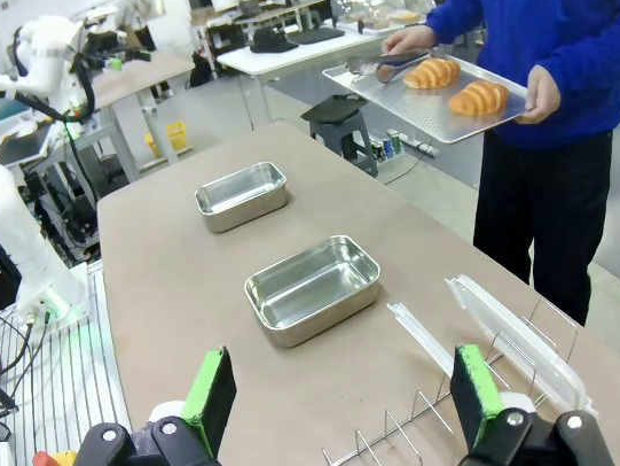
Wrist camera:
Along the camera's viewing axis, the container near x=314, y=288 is 0.66 meters out.
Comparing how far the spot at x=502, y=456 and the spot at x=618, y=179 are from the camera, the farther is the spot at x=618, y=179.
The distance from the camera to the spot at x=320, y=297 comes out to 0.64 meters.
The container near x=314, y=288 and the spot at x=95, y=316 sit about 0.59 meters from each other.
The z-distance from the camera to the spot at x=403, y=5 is 1.98 meters.
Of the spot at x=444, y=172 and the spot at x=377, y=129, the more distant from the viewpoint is the spot at x=377, y=129.
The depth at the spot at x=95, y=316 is 0.90 meters.
